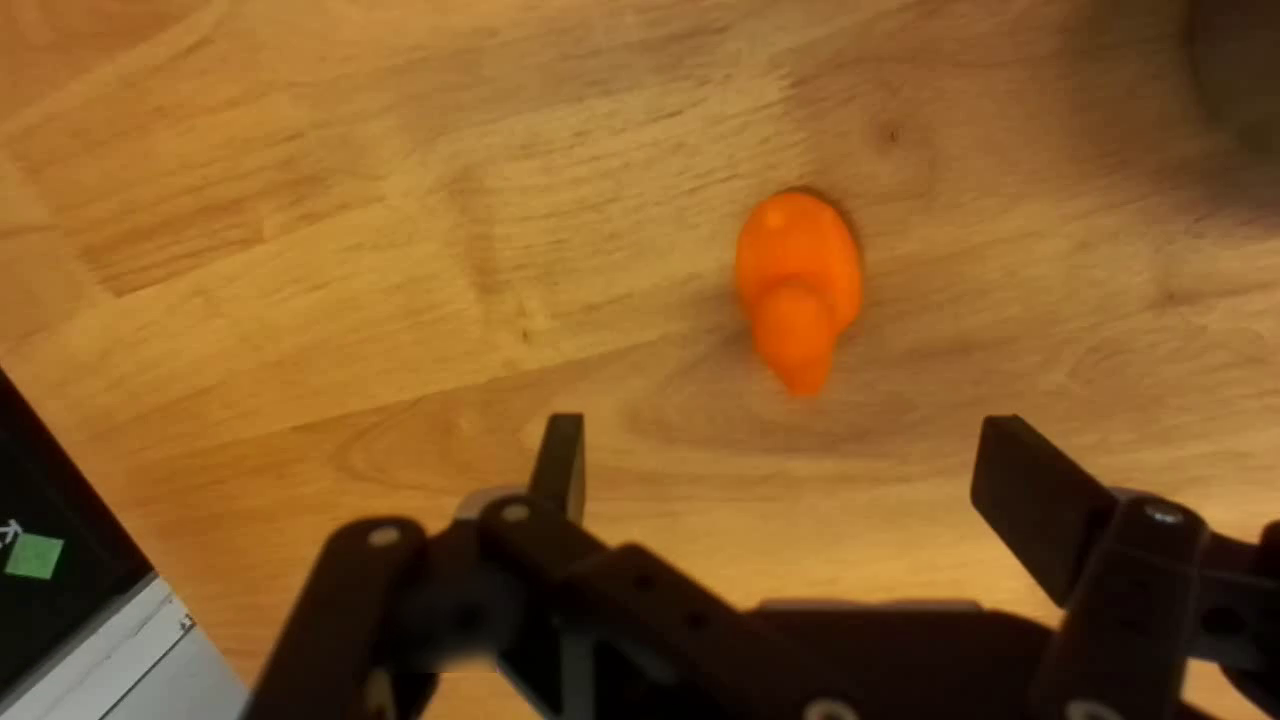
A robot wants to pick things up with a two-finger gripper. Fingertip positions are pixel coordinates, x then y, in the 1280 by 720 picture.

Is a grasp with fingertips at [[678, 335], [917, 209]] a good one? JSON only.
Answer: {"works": true}

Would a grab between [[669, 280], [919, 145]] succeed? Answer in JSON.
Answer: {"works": false, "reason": "slips"}

